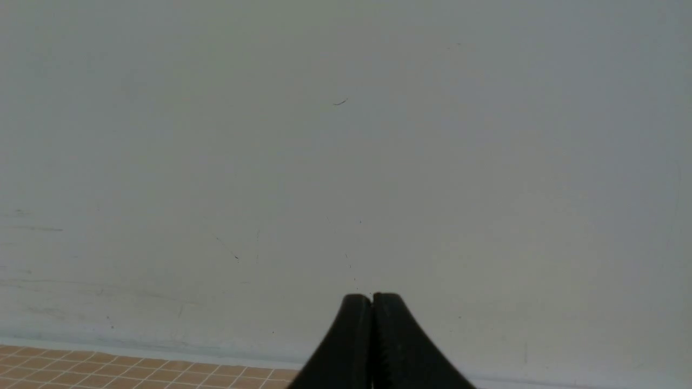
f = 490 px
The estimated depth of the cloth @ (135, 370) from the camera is 0.574 meters.
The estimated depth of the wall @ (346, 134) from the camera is 0.530 meters.
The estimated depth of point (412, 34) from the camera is 0.504 meters.
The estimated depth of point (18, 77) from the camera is 0.543 meters.
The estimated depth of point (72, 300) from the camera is 0.596 meters.
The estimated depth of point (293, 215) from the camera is 0.554 meters.
